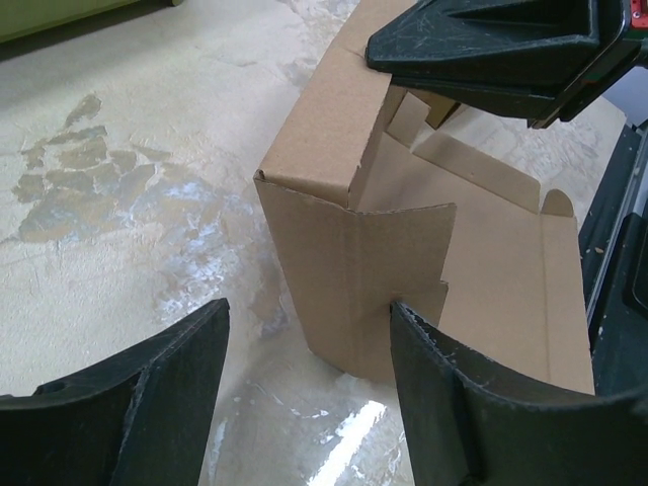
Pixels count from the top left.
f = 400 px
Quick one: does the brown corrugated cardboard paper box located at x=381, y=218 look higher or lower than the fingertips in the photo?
Higher.
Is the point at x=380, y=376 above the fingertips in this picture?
No.
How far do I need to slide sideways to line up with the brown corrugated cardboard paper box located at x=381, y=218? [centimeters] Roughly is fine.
Right: 2 cm.
